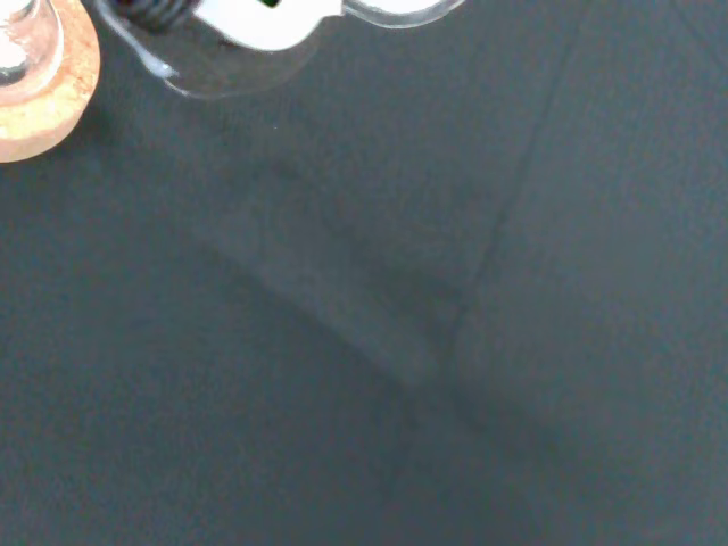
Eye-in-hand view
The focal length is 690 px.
Input: Estimate how far the spot at pixel <80, 482> lies from the spot at pixel <52, 105> in the physical scene. Report lengths in centimeters.
Output: ~14.7 centimeters
Input: Tell me the depth offset from the spot at pixel <52, 105> to the spot at pixel <411, 188>. Report lengths in centimeters.
Output: ~12.6 centimeters
Input: What is the depth value of the spot at pixel <80, 482>? Report lengths in centimeters.
Output: ~27.6 centimeters
Input: Which of the spot at pixel <125, 332> and the spot at pixel <433, 495> is at the greater distance from the camera?
Output: the spot at pixel <433, 495>
Input: What depth does the camera see the spot at pixel <145, 75> at? Report lengths in centimeters.
Output: ~32.0 centimeters
Input: In this photo, does the spot at pixel <266, 129> lie less than 80 centimeters from the point the shot was taken from?
Output: yes
Input: need distance the spot at pixel <145, 75> to the spot at pixel <411, 188>
Report lengths in centimeters.
Output: ~15.2 centimeters
